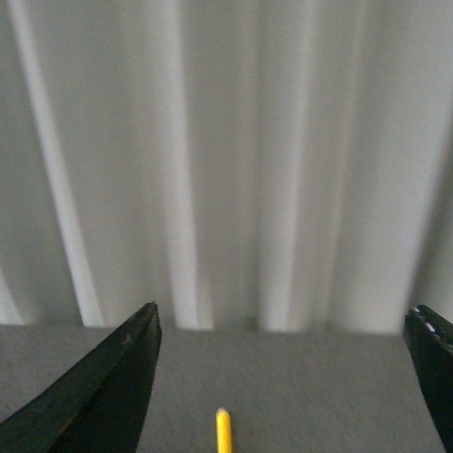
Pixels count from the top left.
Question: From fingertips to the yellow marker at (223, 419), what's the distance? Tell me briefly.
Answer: Distance from the claw tips to the yellow marker at (223, 419) is estimated at 42.4 cm.

